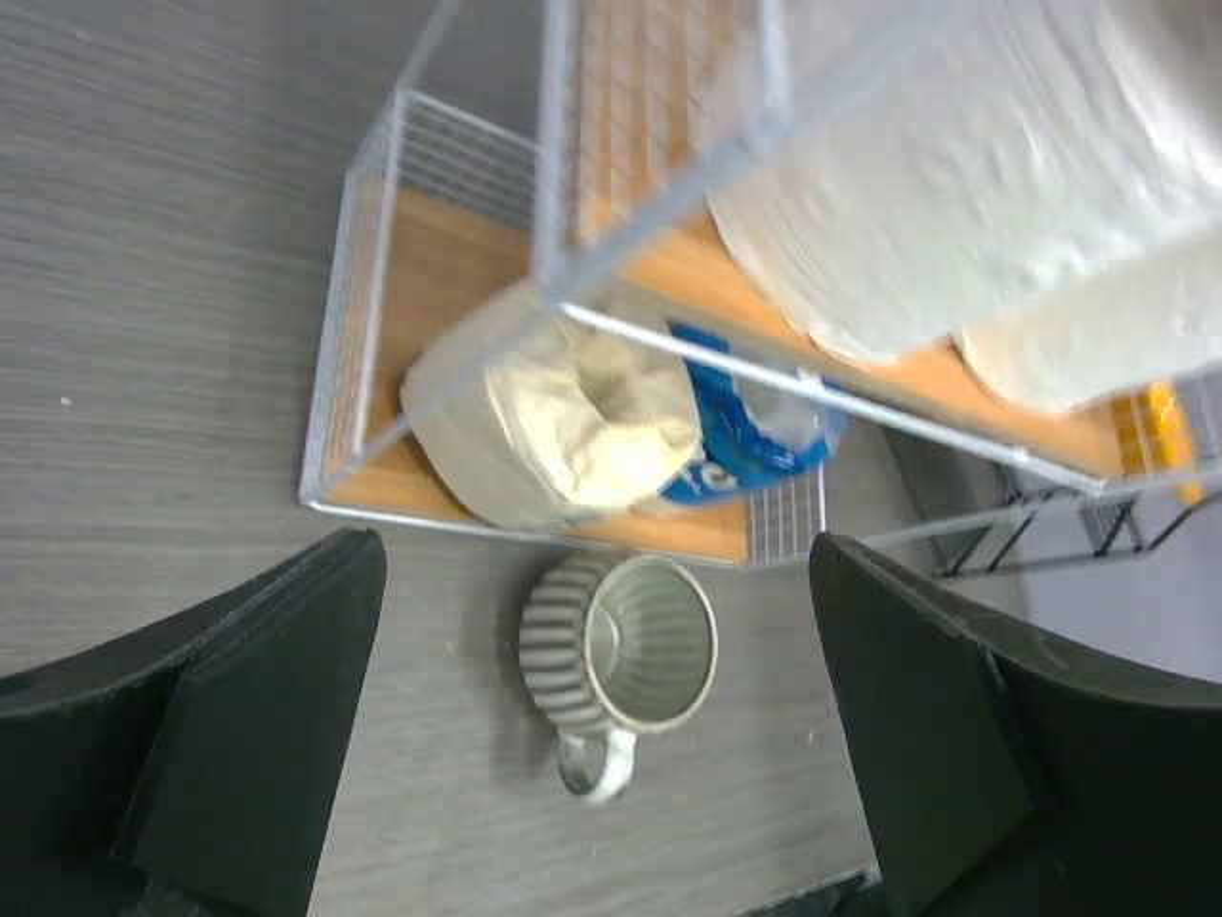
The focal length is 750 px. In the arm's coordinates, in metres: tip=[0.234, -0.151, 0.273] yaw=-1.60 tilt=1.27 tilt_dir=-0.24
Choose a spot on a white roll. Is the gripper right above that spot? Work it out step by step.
White roll: at (1041, 151)
Where the gripper would land: (283, 648)
Gap right in the picture ~ 0.060 m
Gap up in the picture ~ 0.077 m
Picture right, in the arm's axes = (cos(yaw), sin(yaw)) = (cos(-1.60), sin(-1.60)) = (-0.029, -1.000)
Picture up, in the arm's axes = (-sin(yaw), cos(yaw)) = (1.000, -0.029)
Move = gap right * picture right + gap up * picture up = 0.060 * (-0.029, -1.000) + 0.077 * (1.000, -0.029) = (0.075, -0.062) m
Target = tip + move = (0.234, -0.151) + (0.075, -0.062) = (0.309, -0.213) m
Distance to move = sqrt(0.075**2 + (-0.062)**2) = 0.097 m
Lined up (within 0.02 m)? 0.097 >= 0.02, so no
